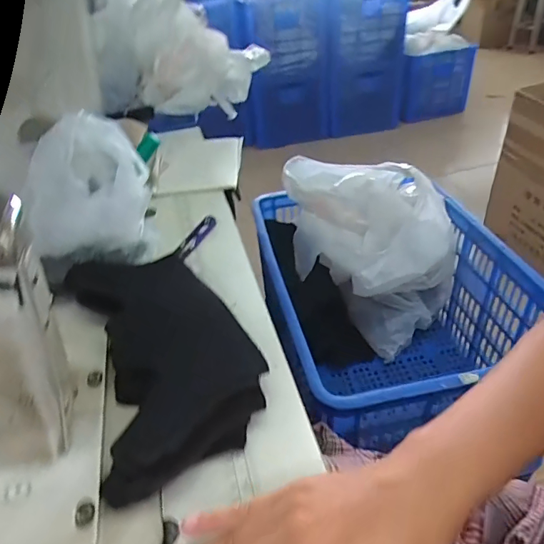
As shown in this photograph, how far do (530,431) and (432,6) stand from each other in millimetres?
2593

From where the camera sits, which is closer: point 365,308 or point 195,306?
point 195,306

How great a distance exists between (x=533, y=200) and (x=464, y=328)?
821 mm

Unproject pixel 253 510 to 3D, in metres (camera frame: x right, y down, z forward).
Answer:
(-0.010, 0.137, 0.255)

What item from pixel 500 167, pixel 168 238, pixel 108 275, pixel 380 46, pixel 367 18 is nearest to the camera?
pixel 108 275

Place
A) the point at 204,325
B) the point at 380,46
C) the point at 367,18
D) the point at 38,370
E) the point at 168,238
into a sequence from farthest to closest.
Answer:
the point at 380,46 > the point at 367,18 > the point at 168,238 > the point at 204,325 > the point at 38,370

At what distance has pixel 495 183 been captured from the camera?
5.516 ft

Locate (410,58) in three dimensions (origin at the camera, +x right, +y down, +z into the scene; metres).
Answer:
(0.749, -1.159, 2.406)

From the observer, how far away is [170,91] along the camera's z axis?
2.982 ft

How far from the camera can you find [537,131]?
1407 mm

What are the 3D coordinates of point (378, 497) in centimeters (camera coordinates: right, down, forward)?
(5.6, 11.9, 23.4)

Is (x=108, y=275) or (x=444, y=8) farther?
(x=444, y=8)

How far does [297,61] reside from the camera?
194.6cm

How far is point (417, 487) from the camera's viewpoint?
23.4 cm

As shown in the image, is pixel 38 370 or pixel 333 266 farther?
pixel 333 266

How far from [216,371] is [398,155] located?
8.259 ft

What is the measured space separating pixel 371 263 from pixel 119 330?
0.542m

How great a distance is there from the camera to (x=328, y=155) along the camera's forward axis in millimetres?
2355

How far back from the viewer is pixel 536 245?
59.82 inches

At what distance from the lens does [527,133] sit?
1.425 metres

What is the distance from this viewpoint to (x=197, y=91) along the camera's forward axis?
0.925m

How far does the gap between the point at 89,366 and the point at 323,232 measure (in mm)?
570

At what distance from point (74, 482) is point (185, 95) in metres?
0.805
